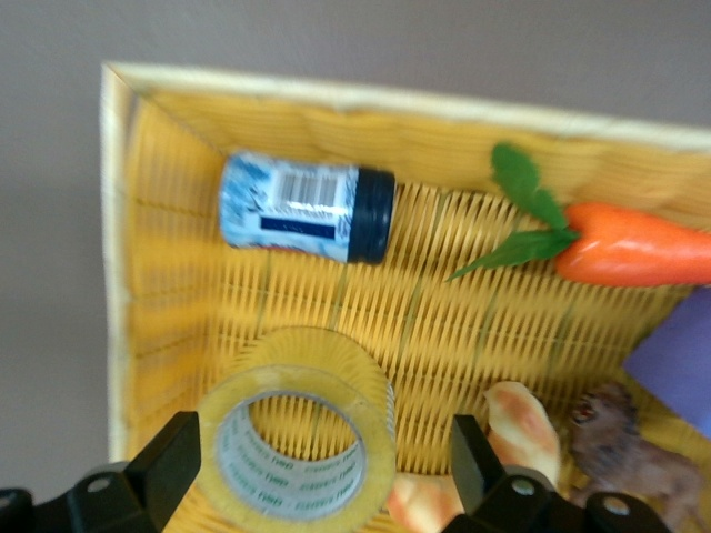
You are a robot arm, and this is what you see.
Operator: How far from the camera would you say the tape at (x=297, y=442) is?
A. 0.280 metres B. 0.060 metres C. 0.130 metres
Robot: A. 0.280 metres
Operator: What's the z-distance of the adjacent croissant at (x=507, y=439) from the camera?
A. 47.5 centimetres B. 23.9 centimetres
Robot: B. 23.9 centimetres
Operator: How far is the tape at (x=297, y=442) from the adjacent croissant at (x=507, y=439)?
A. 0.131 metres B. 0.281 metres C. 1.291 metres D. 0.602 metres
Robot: A. 0.131 metres
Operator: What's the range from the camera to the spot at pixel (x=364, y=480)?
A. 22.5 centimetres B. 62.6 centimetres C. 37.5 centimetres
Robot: A. 22.5 centimetres
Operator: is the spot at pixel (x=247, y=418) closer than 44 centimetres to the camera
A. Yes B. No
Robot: A. Yes
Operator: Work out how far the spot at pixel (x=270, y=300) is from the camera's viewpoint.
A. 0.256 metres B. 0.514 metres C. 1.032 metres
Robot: A. 0.256 metres
